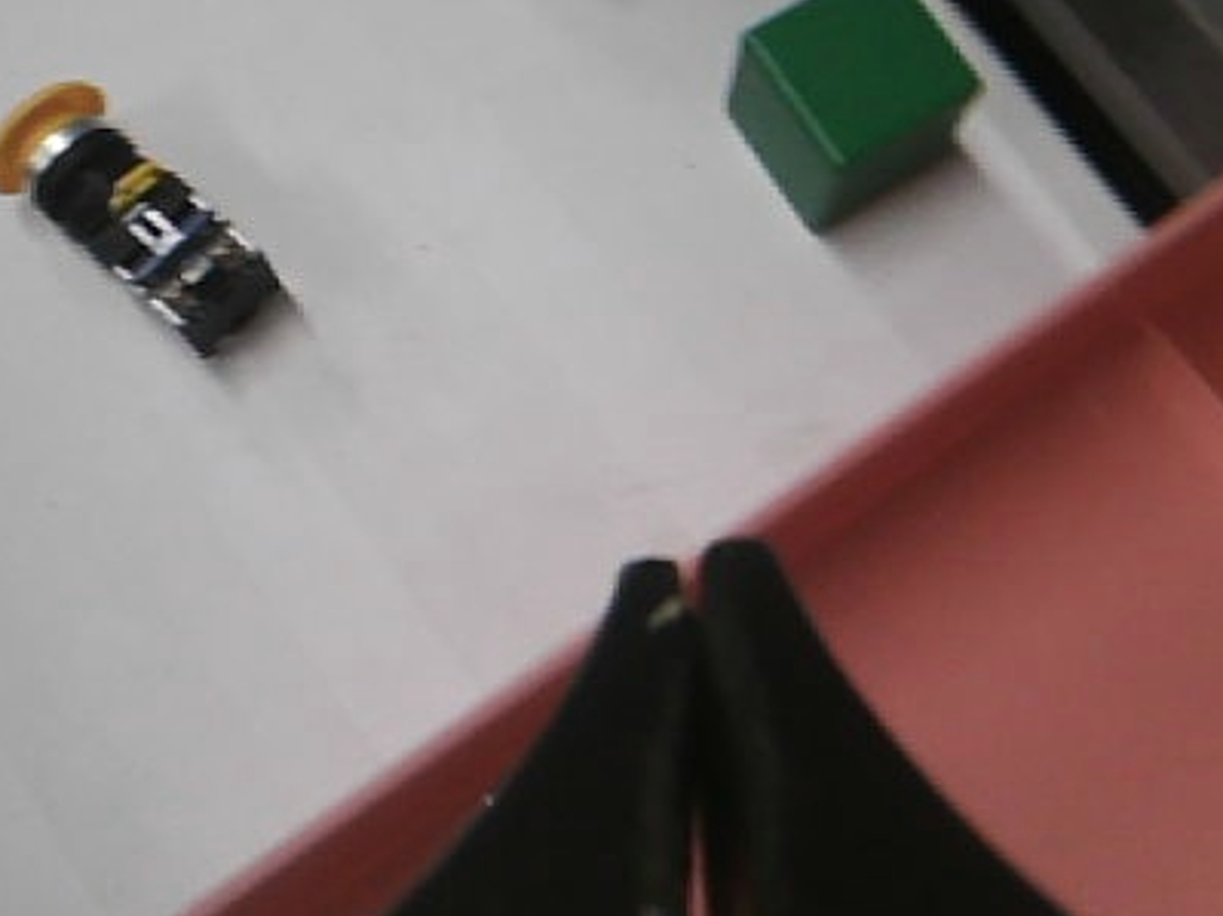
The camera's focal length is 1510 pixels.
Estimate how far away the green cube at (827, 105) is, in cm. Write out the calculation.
Physical size ≈ 6.1 cm
Edges: (759, 152), (939, 29)
Size in pixels = √((939 − 759)² + (152 − 29)²) = 218 px
Depth = focal length × physical size ÷ size in pixels = 1510 × 6.1 ÷ 218 = 42.3 cm
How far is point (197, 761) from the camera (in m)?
0.38
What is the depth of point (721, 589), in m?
0.10
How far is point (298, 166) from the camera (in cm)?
43.5
